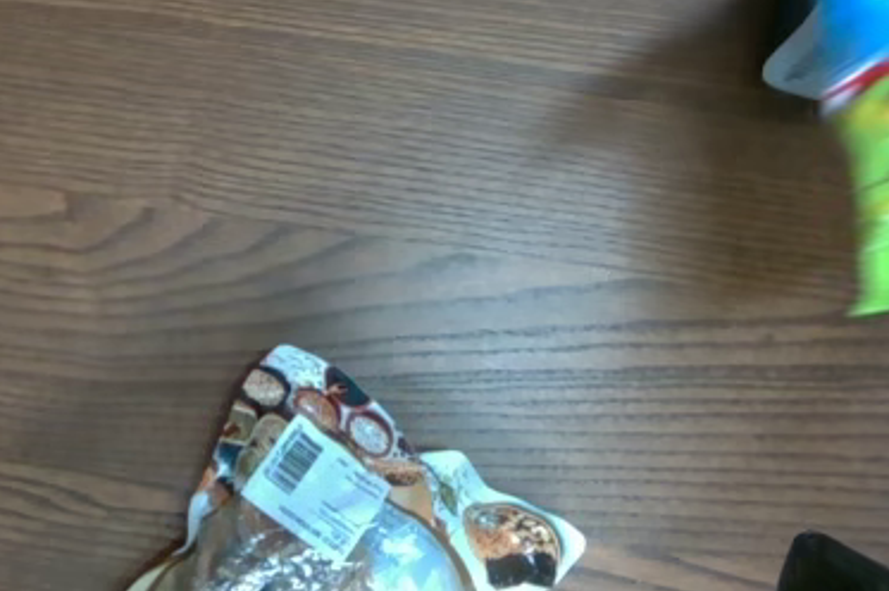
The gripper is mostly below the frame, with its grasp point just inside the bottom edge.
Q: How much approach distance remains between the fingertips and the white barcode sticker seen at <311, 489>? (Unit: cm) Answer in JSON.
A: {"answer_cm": 17.2}
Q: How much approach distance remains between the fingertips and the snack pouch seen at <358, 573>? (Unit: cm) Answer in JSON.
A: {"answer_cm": 15.4}
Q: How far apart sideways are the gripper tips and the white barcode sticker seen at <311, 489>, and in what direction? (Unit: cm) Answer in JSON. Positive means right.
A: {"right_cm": -1.9}
